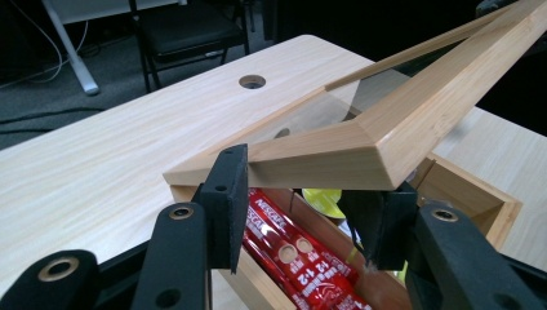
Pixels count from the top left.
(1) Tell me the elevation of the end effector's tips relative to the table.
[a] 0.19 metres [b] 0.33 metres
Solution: [a]
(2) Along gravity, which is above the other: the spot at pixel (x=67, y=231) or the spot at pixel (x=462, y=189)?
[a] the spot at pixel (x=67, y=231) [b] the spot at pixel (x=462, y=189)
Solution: [b]
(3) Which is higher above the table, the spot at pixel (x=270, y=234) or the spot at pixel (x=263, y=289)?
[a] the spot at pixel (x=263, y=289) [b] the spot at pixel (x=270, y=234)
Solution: [a]
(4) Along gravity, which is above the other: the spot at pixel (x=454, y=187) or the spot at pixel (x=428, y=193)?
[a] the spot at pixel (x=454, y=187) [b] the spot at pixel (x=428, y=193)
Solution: [a]
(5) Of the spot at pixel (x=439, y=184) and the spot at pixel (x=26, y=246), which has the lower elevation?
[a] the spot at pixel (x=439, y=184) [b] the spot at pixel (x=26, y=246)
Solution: [b]
